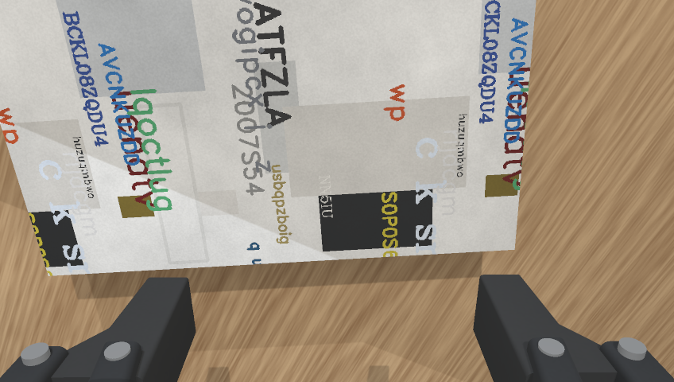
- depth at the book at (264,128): 0.20 metres
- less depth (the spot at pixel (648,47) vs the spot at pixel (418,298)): the spot at pixel (648,47)
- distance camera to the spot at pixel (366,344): 0.27 metres
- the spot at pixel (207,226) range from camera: 0.21 metres
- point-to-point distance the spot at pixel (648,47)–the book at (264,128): 0.17 metres
